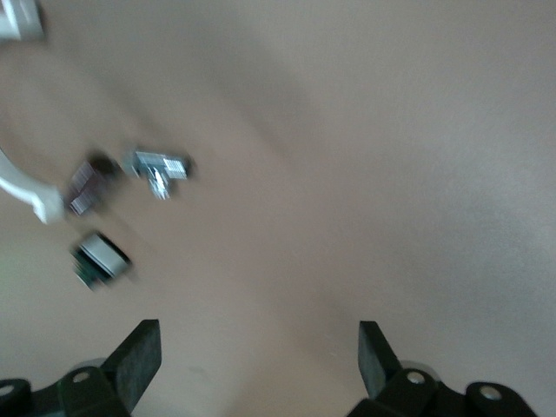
The picture puts the dark block at pixel column 85, row 183 at a depth of 31.6 centimeters.
The picture puts the white-faced button at pixel column 100, row 258 at a depth of 34.8 centimeters.
The picture puts the spot at column 114, row 130 at a depth of 31.2 centimeters.
